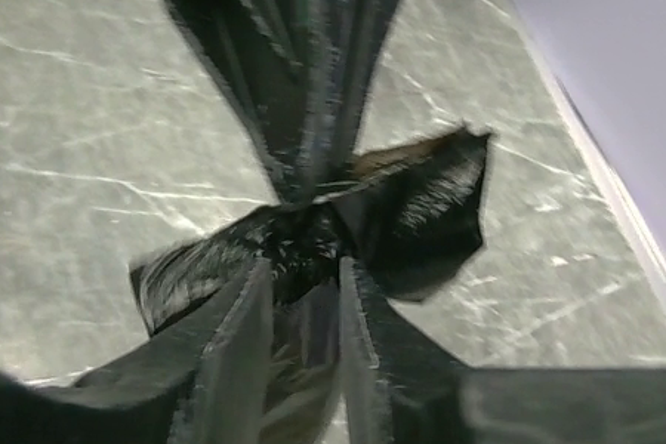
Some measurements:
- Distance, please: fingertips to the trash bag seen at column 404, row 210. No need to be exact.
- 4 cm in a straight line.
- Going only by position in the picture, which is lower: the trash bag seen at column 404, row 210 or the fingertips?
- In the picture, the fingertips appear lower than the trash bag seen at column 404, row 210.
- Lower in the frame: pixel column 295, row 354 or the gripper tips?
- In the frame, pixel column 295, row 354 appears lower than the gripper tips.
